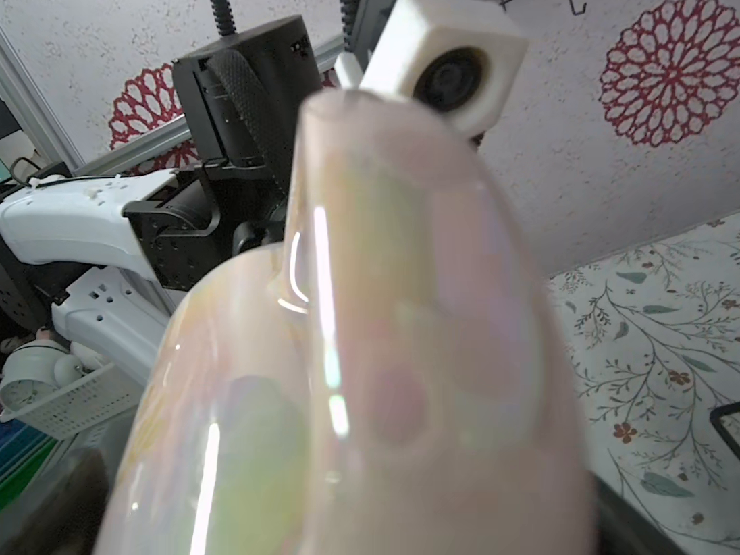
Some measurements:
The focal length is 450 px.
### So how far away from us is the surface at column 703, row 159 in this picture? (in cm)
63.8 cm or so.

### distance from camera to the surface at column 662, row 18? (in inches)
Roughly 21.7 in from the viewpoint.

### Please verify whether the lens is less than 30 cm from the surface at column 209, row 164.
yes

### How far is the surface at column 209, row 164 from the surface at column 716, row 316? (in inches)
Looks like 20.1 in.

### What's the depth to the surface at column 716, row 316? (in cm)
The camera is 49.8 cm from the surface at column 716, row 316.

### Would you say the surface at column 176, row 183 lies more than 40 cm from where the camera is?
no

